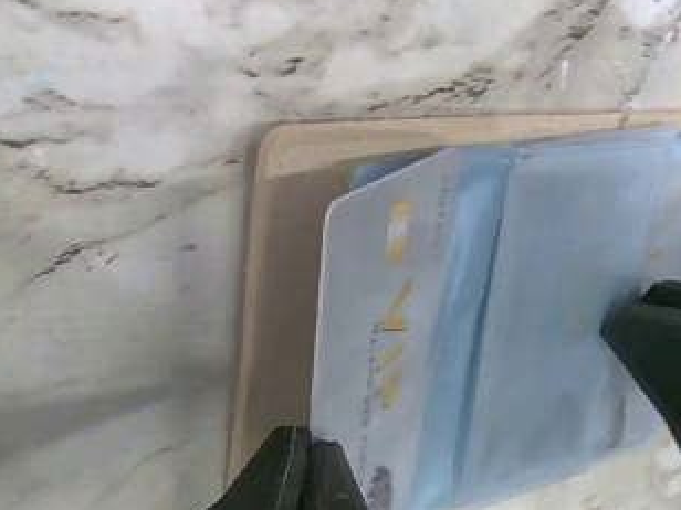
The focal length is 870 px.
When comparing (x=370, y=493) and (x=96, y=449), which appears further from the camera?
(x=370, y=493)

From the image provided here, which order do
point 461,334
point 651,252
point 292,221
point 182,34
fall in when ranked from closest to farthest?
1. point 182,34
2. point 292,221
3. point 461,334
4. point 651,252

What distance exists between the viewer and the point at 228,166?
0.506 ft

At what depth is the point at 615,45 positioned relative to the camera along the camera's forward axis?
0.203 meters

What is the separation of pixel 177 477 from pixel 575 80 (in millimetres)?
123

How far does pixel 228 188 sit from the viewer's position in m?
0.156

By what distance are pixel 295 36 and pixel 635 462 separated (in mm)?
193

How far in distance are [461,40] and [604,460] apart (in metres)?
0.137

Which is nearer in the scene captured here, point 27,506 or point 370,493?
point 27,506

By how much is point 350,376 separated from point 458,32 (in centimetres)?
7.1

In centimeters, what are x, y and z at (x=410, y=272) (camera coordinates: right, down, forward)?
(1.4, 0.4, 17.4)

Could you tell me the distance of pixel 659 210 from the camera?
0.223 meters

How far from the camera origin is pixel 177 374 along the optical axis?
162mm

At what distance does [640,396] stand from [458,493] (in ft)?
0.228

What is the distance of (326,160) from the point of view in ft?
0.538

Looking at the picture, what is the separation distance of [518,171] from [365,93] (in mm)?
42

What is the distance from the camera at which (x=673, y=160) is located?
8.63 inches

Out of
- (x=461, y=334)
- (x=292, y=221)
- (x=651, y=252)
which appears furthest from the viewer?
(x=651, y=252)

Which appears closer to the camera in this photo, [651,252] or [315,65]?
[315,65]

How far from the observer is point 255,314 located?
167 millimetres

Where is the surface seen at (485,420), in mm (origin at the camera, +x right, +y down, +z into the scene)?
(36, 41, 210)

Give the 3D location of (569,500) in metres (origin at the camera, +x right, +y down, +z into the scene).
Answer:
(0.071, 0.076, 0.262)

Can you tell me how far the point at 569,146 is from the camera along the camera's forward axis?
19.7 cm
